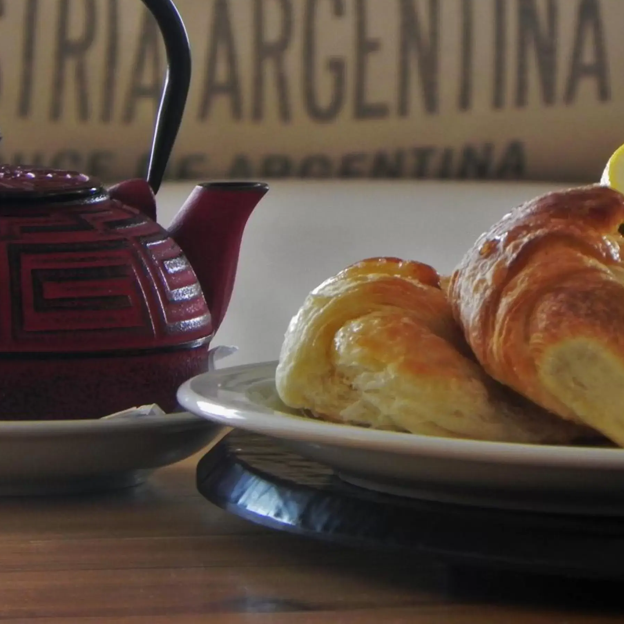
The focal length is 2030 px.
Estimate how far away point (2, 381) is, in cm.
64.2
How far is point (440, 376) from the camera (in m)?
0.558
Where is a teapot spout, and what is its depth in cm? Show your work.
Location: (215, 236)
Edges: (214, 329), (222, 182)
Size in pixels = √((222 - 214)² + (329 - 182)²) = 147 px
Real size ≈ 5.4 cm
Depth = focal length × real size / size in pixels = 2030 × 5.4 / 147 = 74.6 cm
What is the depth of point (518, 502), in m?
0.537
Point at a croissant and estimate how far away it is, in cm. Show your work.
Location: (399, 361)
Edges: (295, 315), (570, 440)
Size in pixels = √((570 - 295)² + (440 - 315)²) = 302 px
Real size ≈ 8.5 cm
Depth = focal length × real size / size in pixels = 2030 × 8.5 / 302 = 57.1 cm
